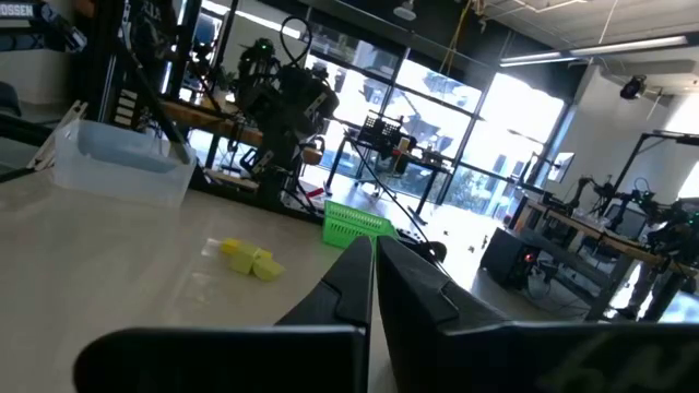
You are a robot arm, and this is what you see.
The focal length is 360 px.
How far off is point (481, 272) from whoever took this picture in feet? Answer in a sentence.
Point (481, 272) is at a depth of 11.5 feet.
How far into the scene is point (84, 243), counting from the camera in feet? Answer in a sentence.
Point (84, 243) sits 1.4 feet from the camera.
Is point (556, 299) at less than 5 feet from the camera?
no
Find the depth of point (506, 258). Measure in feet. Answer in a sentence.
The range from the camera to point (506, 258) is 11.3 feet.
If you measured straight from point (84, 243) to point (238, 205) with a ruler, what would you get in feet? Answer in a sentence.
The 3D distance between point (84, 243) and point (238, 205) comes to 1.0 feet.
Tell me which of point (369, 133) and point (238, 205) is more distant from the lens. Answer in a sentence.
Of point (369, 133) and point (238, 205), the one farther from the camera is point (369, 133).
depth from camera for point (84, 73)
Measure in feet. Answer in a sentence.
The camera's distance to point (84, 73) comes out to 2.1 feet.
